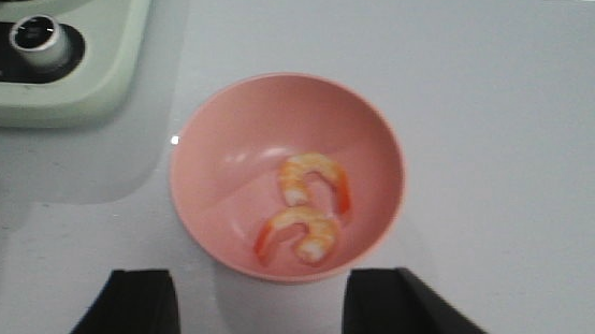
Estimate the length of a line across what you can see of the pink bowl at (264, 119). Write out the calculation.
Actual size ≈ 13.2 cm
Edge pixels: (209, 98), (365, 254)
Size in pixels = √((365 - 209)² + (254 - 98)²) = 221 px
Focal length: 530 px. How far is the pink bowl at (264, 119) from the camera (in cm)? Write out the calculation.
Distance from the camera = focal length · actual size / size in pixels = 530 · 13.2 / 221 = 31.7 cm
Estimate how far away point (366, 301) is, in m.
0.103
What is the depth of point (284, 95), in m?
0.341
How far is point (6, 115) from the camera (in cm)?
35.2
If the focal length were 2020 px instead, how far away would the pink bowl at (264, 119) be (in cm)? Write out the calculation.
Distance from the camera = focal length · actual size / size in pixels = 2020 · 13.2 / 221 = 120.7 cm
